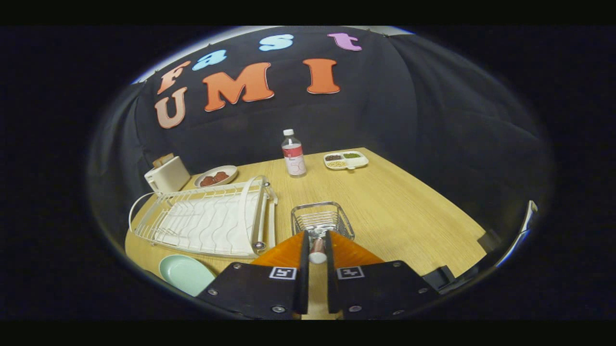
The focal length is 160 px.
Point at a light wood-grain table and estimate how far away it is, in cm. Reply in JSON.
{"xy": [394, 211], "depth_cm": 32.1}
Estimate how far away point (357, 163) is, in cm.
54.7
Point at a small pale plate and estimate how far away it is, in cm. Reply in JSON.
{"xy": [216, 176], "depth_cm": 58.4}
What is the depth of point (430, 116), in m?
0.53
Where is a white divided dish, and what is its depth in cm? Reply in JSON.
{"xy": [345, 160], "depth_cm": 57.7}
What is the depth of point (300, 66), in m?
0.52
